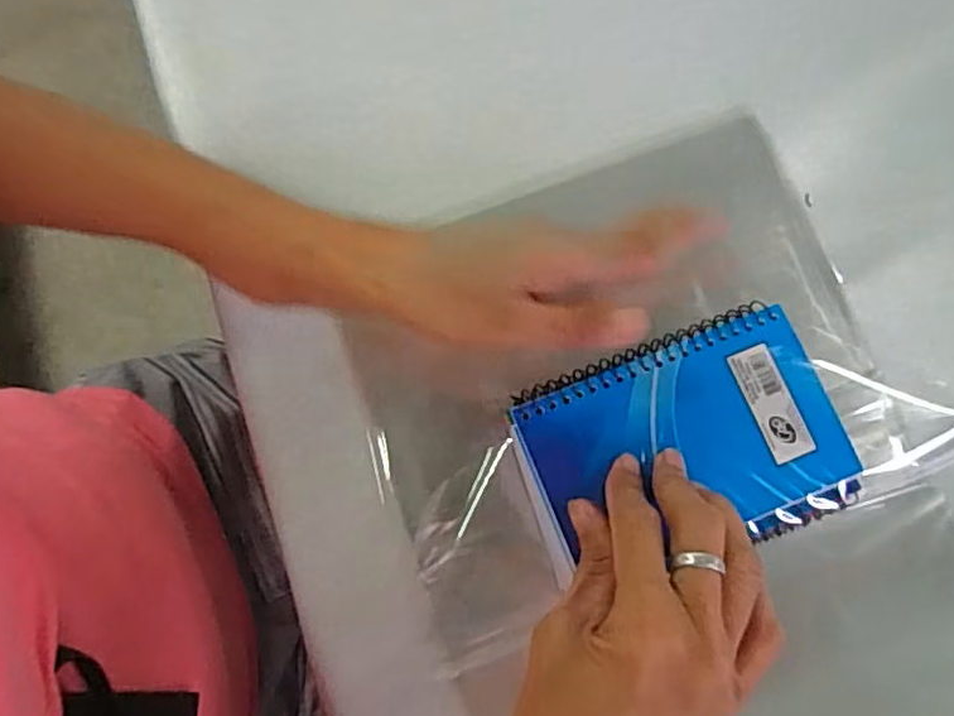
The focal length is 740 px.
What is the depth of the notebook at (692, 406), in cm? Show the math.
Edges: (536, 510), (830, 399)
Physical size ≈ 13.5 cm
Apparent size = √((830 − 536)² + (510 − 399)²) = 314 px
Distance from the camera = focal length × physical size / apparent size = 740 × 13.5 / 314 = 31.8 cm
